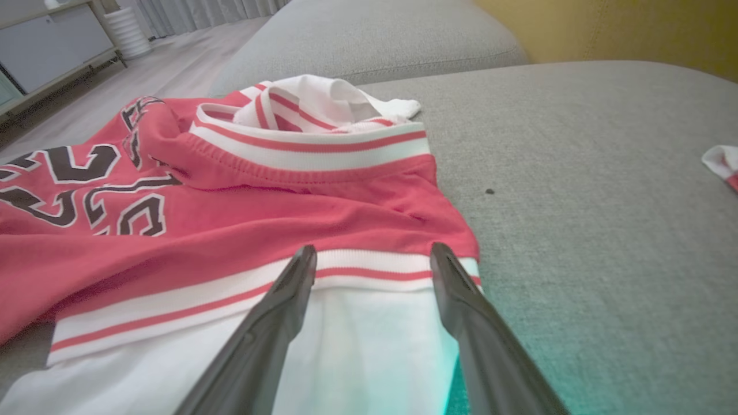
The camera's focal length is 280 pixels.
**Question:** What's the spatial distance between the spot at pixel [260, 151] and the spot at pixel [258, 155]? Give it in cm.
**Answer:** 0.2

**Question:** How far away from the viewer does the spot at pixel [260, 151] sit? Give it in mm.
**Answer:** 124

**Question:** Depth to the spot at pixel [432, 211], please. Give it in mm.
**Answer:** 123

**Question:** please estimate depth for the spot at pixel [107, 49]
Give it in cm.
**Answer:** 209.4

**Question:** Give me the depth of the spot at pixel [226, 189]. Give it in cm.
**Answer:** 13.6

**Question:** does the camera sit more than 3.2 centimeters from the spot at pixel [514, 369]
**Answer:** Yes.

